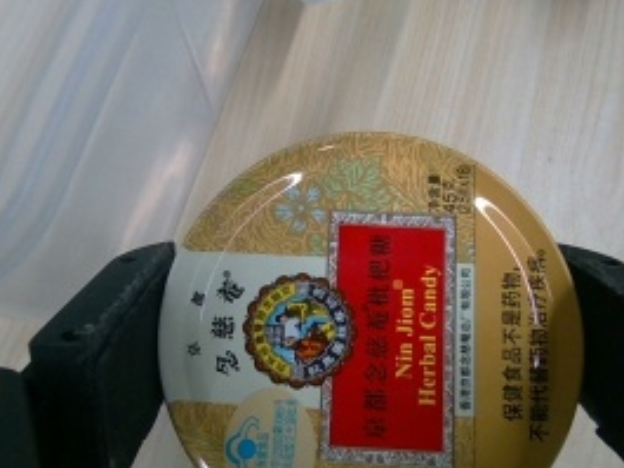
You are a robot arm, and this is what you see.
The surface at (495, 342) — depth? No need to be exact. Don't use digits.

seventy-nine millimetres

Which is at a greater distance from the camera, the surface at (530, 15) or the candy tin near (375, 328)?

the surface at (530, 15)

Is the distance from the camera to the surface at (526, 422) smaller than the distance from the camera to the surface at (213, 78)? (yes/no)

yes

